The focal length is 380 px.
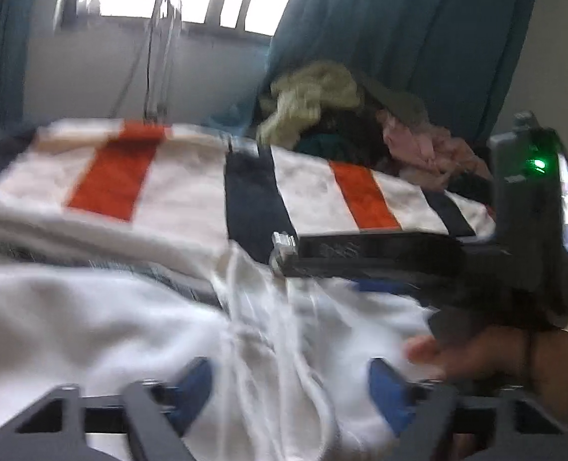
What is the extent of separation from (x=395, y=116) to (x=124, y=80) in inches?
49.12

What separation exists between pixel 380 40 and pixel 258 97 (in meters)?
0.683

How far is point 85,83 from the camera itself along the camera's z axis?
1515mm

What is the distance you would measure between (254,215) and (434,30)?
1.780 meters

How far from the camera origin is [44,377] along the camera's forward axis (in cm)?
16.4

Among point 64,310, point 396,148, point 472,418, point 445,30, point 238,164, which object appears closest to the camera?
point 472,418

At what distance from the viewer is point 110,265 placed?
0.913 ft

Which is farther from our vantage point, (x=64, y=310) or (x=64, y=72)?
(x=64, y=72)

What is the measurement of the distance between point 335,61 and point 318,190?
49.59 inches

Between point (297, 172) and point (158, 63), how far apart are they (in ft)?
3.932

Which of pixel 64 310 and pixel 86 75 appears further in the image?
pixel 86 75

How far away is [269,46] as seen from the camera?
164.8 cm

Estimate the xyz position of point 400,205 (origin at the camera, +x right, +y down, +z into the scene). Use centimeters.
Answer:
(21.5, -4.9, 66.9)

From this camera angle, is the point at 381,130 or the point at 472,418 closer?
the point at 472,418

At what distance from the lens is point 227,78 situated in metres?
1.651

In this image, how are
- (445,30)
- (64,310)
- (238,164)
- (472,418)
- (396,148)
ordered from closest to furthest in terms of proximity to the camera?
(472,418) < (64,310) < (238,164) < (396,148) < (445,30)

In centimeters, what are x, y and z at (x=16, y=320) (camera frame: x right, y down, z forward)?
(-16.0, 4.8, 17.5)

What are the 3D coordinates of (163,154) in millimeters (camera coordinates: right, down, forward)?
(-190, -124, 567)

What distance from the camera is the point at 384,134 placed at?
1408 mm

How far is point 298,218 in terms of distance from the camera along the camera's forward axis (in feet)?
1.687

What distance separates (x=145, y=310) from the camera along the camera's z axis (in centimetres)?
22.4

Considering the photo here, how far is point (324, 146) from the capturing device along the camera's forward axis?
1331 millimetres

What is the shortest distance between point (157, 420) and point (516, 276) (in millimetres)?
165
